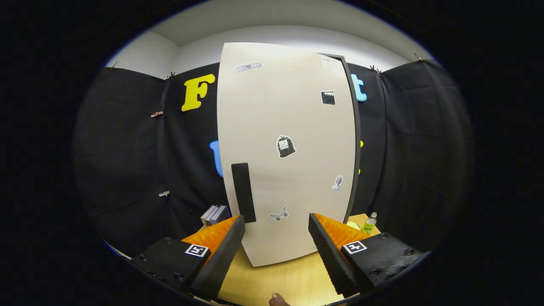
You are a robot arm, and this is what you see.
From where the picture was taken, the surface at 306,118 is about 27.9 cm away.
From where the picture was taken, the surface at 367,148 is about 90.6 cm away.
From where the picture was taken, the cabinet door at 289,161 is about 28.0 cm away.
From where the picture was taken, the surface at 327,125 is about 29.9 cm away.
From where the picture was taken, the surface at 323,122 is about 29.4 cm away.
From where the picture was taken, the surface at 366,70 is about 78.4 cm away.
